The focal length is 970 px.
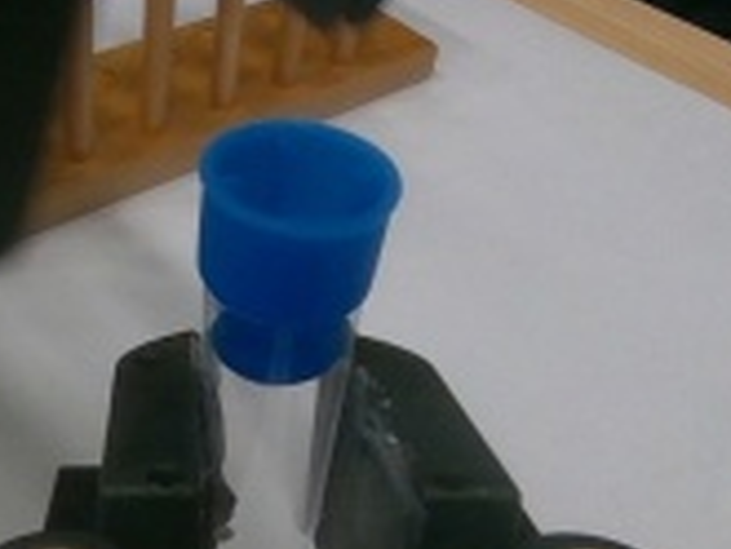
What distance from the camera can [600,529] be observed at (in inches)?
10.14

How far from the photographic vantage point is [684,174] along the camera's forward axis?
394mm

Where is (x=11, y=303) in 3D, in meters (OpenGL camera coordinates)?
(-0.108, -0.008, -0.281)

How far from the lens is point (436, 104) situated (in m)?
0.41

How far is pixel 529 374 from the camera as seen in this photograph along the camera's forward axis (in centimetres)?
29.7

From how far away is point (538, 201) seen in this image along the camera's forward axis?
1.199ft

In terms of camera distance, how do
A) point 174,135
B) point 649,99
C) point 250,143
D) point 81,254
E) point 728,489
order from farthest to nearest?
point 649,99, point 174,135, point 81,254, point 728,489, point 250,143

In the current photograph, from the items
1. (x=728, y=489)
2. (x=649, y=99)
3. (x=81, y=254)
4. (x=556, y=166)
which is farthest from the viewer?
(x=649, y=99)

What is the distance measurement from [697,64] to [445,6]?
0.420 feet

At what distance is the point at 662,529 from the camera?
262 millimetres

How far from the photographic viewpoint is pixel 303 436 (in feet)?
0.25

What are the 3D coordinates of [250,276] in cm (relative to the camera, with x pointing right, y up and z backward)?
(-0.8, 0.0, -6.5)

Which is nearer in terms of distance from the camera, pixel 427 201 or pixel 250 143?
pixel 250 143

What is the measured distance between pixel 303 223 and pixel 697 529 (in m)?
0.23

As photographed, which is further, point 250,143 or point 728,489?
point 728,489

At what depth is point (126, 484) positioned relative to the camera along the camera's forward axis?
0.230 ft

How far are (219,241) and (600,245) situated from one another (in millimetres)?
298

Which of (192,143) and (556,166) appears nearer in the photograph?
(192,143)

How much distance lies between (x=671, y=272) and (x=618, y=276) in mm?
19

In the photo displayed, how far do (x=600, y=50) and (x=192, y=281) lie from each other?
243 mm

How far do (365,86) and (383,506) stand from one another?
32.5 centimetres

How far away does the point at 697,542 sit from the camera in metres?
0.26

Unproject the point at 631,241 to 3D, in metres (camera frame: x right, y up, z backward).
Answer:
(0.088, 0.010, -0.357)
